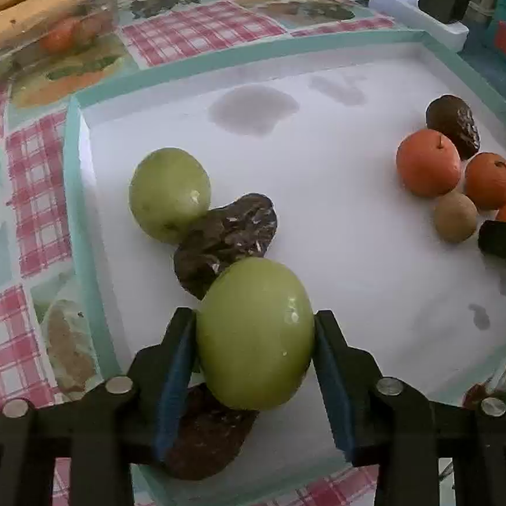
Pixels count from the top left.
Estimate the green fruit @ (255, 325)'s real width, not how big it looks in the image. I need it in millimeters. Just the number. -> 34
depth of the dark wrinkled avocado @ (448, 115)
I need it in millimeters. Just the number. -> 202
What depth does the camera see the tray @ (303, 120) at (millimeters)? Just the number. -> 227
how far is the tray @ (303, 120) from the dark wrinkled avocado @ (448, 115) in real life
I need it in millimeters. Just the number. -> 99
